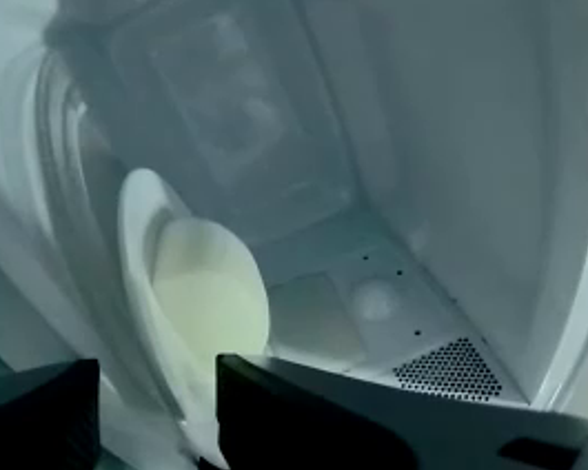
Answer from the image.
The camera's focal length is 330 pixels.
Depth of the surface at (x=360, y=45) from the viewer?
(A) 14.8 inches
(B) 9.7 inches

(B)

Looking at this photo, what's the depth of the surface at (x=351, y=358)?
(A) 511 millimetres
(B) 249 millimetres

(B)

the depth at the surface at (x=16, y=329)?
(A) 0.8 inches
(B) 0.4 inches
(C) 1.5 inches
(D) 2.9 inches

(D)

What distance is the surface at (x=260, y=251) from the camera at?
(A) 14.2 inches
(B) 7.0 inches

(A)

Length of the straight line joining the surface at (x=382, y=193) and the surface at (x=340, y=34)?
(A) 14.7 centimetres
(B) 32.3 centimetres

(A)

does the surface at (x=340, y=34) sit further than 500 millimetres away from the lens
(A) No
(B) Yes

(A)

